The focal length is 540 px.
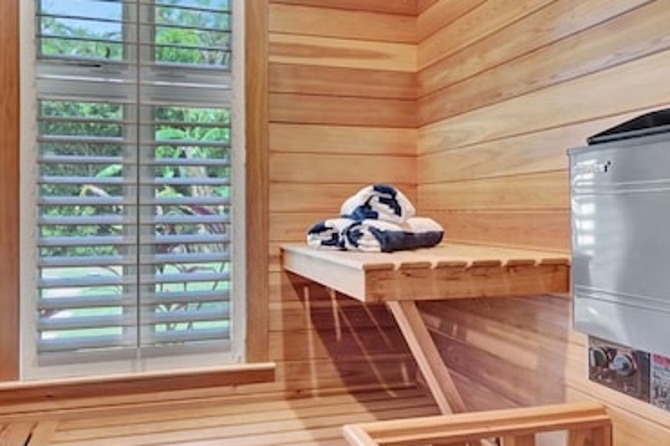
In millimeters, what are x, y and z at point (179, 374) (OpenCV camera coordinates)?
(-546, 530, 1854)

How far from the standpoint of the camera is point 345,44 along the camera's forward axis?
2.06 metres

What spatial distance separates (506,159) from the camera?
161 centimetres

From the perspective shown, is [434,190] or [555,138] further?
[434,190]

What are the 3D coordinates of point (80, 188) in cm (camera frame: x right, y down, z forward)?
(-85, -11, 174)

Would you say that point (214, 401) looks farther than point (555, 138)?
Yes

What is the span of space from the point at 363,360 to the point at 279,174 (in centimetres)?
79

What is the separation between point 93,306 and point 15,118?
663 millimetres

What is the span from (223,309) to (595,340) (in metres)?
1.24

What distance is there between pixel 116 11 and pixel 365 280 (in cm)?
129

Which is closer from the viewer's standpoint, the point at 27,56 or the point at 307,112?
the point at 27,56

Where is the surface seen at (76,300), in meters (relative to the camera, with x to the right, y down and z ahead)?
(-0.86, 0.26, 1.74)

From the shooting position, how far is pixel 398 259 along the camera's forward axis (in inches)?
52.1

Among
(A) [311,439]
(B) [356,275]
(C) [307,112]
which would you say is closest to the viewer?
(B) [356,275]

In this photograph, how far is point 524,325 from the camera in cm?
157

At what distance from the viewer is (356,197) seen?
1607 millimetres

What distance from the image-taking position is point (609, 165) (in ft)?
3.20

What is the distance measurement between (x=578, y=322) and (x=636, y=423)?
1.11 ft

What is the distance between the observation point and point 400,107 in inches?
83.8

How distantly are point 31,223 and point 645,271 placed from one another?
1.70m

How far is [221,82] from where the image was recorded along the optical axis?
6.26 feet

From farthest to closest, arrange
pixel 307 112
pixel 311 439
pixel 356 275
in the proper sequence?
1. pixel 307 112
2. pixel 311 439
3. pixel 356 275

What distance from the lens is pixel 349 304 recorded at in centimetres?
208
